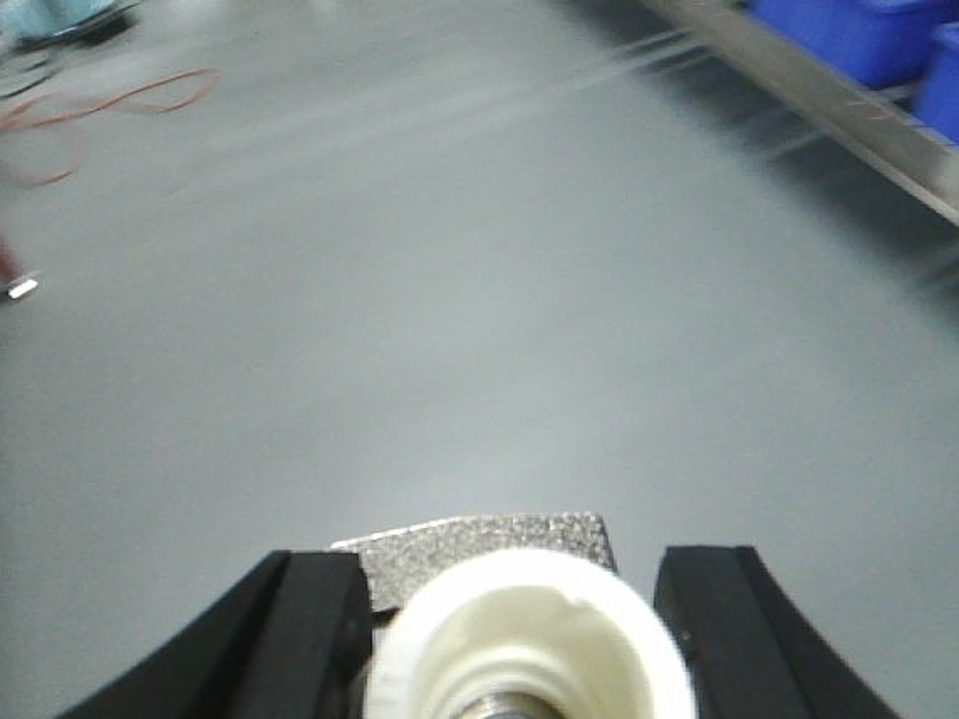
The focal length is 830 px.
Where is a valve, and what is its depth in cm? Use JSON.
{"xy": [535, 671], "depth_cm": 11.4}
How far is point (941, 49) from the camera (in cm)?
137.2
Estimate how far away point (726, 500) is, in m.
1.367
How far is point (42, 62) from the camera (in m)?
2.441
